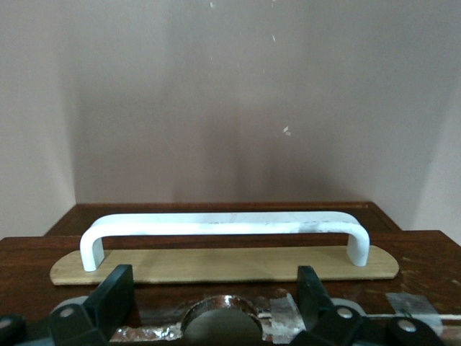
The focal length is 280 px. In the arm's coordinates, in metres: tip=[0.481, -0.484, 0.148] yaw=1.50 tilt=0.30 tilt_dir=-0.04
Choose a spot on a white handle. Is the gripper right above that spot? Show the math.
White handle: at (266, 223)
Spot straight below the gripper: (215, 281)
Gap right in the image ≈ 0.030 m
Gap up in the image ≈ 0.037 m
Image right, in the arm's axes = (cos(yaw), sin(yaw)) = (cos(1.50), sin(1.50)) = (0.071, 0.997)
Image up, in the arm's axes = (-sin(yaw), cos(yaw)) = (-0.997, 0.071)
Move = gap right * image right + gap up * image up = 0.030 * (0.071, 0.997) + 0.037 * (-0.997, 0.071) = (-0.035, 0.033) m
Target = tip + move = (0.481, -0.484) + (-0.035, 0.033) = (0.446, -0.451) m
Length of the move = sqrt((-0.035)^2 + 0.033^2) = 0.048 m
Lined up (within 0.02 m)? 0.048 >= 0.02, so no
